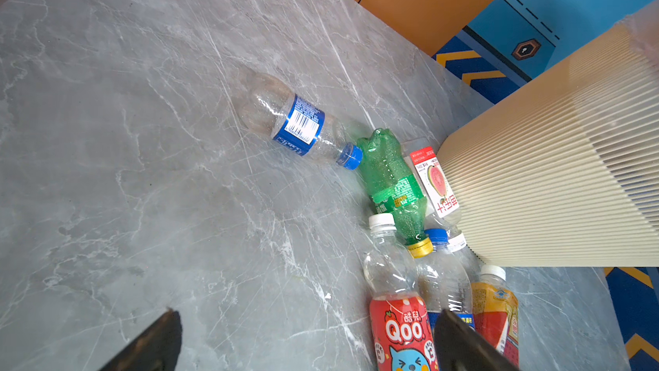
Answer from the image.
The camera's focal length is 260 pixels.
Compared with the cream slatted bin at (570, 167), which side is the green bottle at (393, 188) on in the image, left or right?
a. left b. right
a

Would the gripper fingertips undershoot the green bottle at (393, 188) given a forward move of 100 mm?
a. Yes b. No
a

